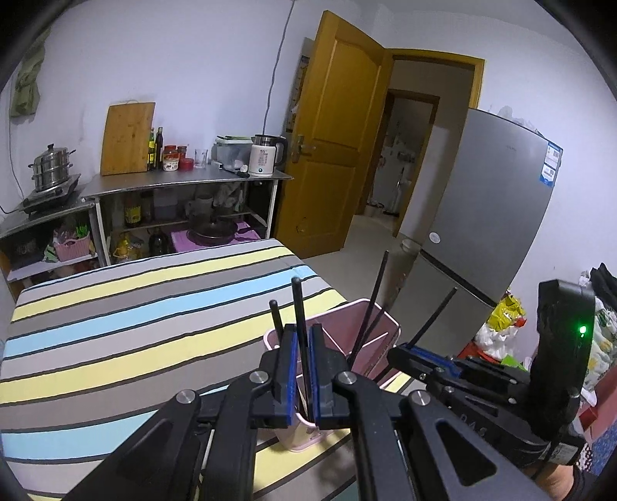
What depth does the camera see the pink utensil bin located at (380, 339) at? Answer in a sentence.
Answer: The estimated depth of the pink utensil bin located at (380, 339) from the camera is 26.9 cm.
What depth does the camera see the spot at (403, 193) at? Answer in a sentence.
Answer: The estimated depth of the spot at (403, 193) from the camera is 359.2 cm.
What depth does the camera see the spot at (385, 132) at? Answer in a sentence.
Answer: The estimated depth of the spot at (385, 132) from the camera is 298.9 cm.
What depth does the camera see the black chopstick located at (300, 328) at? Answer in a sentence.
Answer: The estimated depth of the black chopstick located at (300, 328) from the camera is 11.8 cm.
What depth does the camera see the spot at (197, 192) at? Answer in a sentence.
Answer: The estimated depth of the spot at (197, 192) from the camera is 142.6 cm.
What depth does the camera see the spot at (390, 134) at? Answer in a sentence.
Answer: The estimated depth of the spot at (390, 134) from the camera is 311.2 cm.
